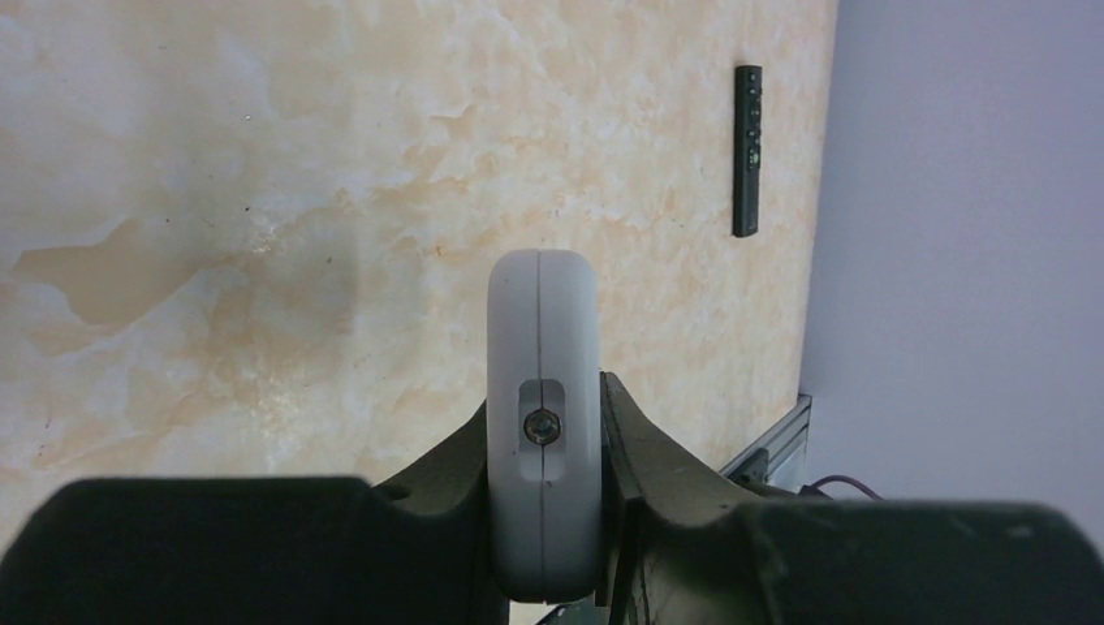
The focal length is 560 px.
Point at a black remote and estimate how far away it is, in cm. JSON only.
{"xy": [749, 72], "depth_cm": 49.0}
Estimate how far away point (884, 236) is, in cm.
76.7
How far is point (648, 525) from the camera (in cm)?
7.0
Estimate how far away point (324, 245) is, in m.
0.216
